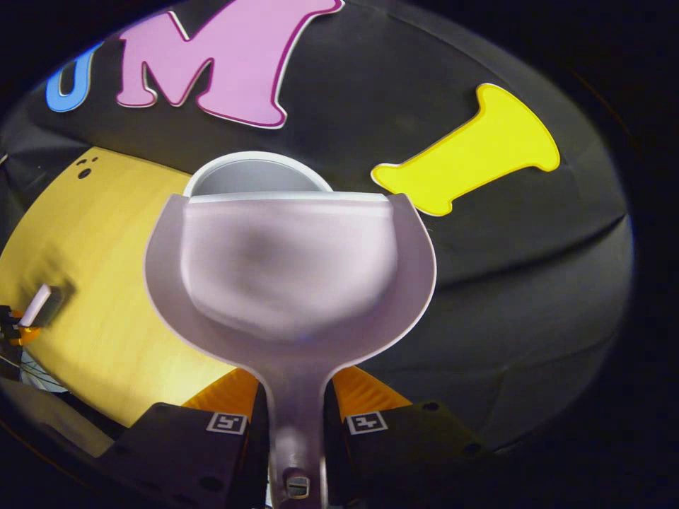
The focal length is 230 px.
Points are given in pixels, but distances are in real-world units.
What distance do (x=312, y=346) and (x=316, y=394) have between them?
0.163ft

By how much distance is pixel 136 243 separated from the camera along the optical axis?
351 millimetres

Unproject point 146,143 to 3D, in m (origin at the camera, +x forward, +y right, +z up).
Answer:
(0.313, -0.424, 0.307)

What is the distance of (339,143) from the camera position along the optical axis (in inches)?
11.35

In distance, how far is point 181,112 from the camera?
231mm

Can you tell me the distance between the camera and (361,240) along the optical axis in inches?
6.79

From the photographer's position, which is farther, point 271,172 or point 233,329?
point 271,172

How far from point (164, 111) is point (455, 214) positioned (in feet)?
1.797

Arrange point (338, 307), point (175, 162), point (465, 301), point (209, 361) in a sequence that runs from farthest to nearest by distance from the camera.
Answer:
point (465, 301), point (175, 162), point (209, 361), point (338, 307)

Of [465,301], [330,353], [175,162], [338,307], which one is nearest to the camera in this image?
[330,353]

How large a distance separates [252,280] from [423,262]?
121mm

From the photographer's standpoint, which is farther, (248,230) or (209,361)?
(209,361)

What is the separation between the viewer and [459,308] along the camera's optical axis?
56.0 centimetres

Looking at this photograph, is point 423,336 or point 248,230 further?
point 423,336

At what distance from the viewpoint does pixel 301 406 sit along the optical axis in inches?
3.28

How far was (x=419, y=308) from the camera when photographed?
0.131m

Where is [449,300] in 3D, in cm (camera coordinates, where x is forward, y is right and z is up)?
(58.5, 32.2, -14.4)

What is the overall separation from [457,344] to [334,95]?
69.3 centimetres

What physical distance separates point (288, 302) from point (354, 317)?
0.048m

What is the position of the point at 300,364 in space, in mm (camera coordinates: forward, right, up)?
(115, -20, -72)

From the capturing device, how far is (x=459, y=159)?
0.248 m

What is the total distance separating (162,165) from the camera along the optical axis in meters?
0.454

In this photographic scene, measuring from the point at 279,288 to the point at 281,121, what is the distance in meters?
0.266
